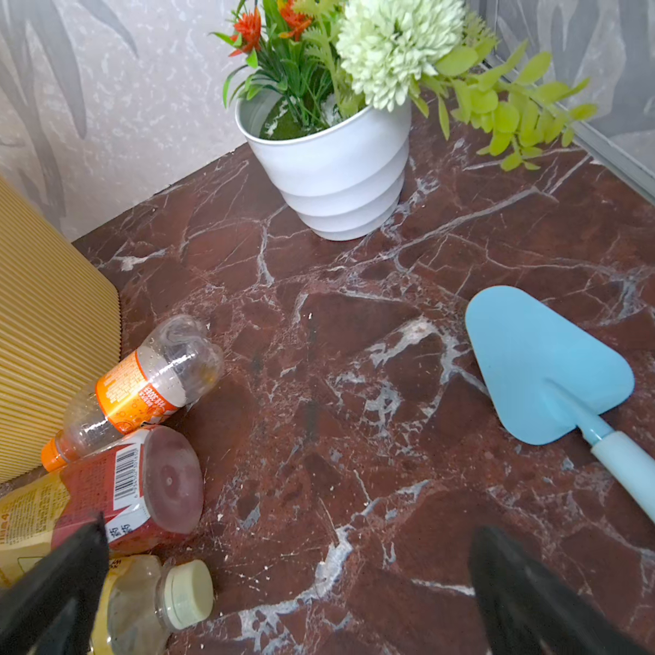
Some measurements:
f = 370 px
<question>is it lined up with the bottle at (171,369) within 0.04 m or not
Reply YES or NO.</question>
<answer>NO</answer>
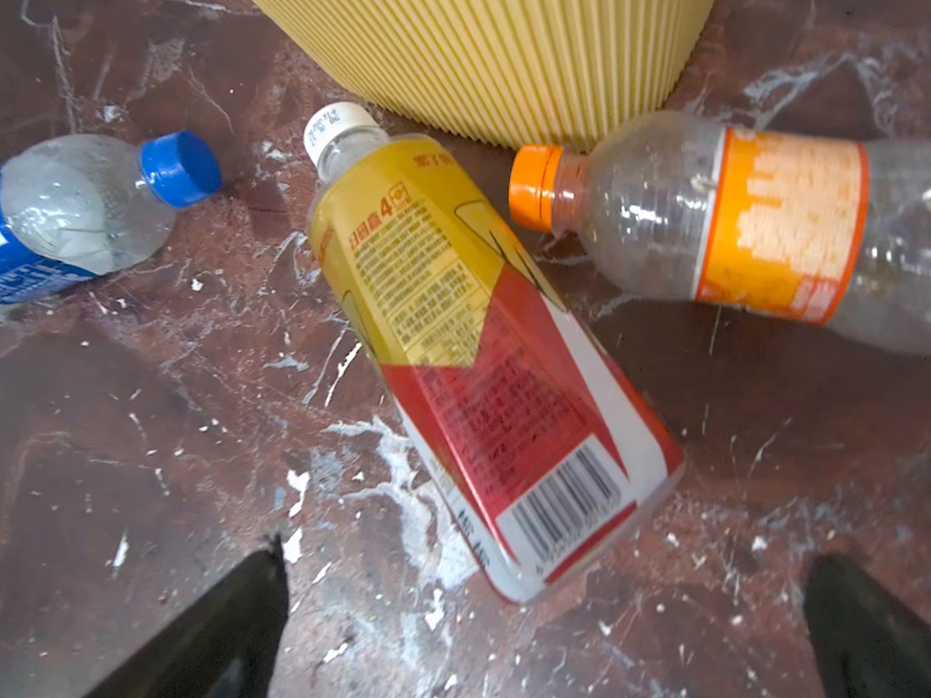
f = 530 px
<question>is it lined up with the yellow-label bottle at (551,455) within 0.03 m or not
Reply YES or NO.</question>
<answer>YES</answer>
